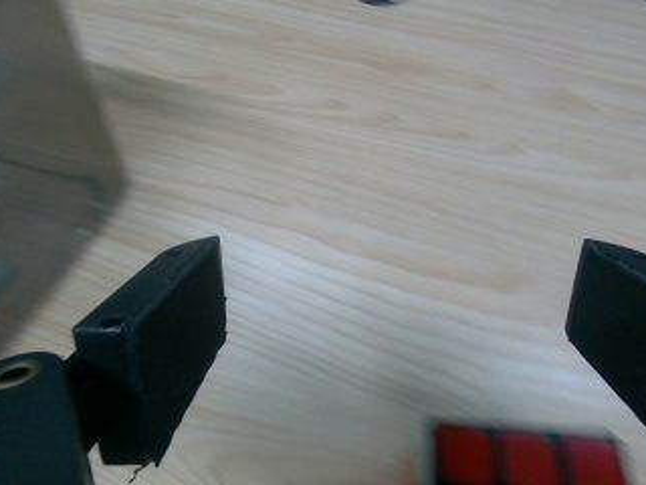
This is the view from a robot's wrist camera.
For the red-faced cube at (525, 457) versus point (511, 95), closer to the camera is the red-faced cube at (525, 457).
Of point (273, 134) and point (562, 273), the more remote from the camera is point (273, 134).
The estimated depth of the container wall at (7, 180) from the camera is 26 centimeters.
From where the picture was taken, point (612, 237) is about 23 centimeters away.
